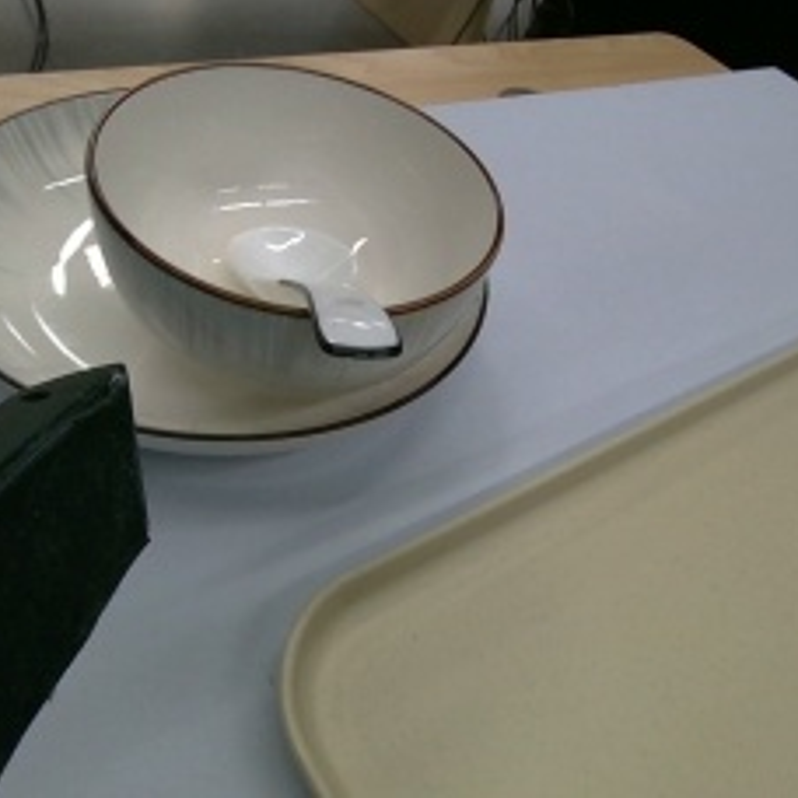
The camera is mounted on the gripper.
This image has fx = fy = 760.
[INFO] the bowl at pixel (239, 148) breadth: 10.8 cm
